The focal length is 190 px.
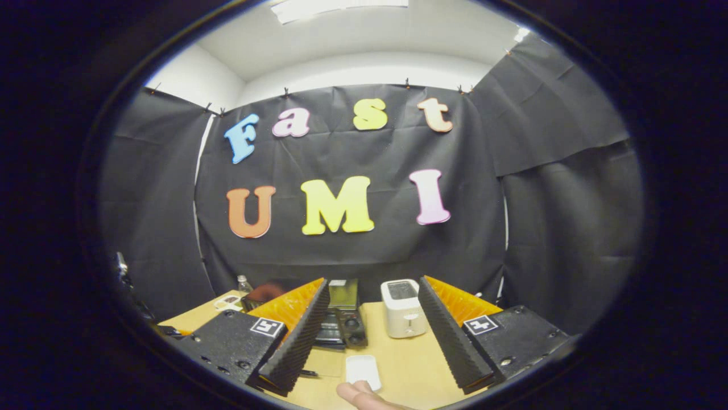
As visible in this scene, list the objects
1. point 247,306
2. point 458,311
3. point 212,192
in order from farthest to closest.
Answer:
point 212,192 → point 247,306 → point 458,311

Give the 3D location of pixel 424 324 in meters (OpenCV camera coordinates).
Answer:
(0.184, 0.405, 0.441)

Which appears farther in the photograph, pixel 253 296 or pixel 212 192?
pixel 212 192

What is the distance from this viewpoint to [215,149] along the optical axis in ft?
2.53

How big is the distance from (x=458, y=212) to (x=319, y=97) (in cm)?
113.8

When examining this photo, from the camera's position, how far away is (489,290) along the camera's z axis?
32.31 inches

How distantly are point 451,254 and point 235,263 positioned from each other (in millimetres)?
1161

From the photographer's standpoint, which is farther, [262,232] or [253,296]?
[262,232]

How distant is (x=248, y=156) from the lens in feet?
2.81

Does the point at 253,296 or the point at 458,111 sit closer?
the point at 253,296

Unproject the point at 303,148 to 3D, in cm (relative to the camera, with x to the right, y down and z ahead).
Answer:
(-33.6, -37.4, 91.0)

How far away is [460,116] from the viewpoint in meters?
0.89

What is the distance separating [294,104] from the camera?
923 millimetres

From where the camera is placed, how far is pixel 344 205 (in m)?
0.90

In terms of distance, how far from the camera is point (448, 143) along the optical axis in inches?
35.40

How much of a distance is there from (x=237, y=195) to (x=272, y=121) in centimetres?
55.1

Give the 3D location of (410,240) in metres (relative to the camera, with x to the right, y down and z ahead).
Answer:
(0.223, 0.171, 0.863)

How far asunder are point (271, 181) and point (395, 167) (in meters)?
0.67

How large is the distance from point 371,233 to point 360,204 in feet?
0.55

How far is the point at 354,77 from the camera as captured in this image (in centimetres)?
98.5

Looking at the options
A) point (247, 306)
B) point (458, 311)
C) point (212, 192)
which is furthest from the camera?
point (212, 192)

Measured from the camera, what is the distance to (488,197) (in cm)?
86.8

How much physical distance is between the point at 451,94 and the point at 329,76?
0.90 m
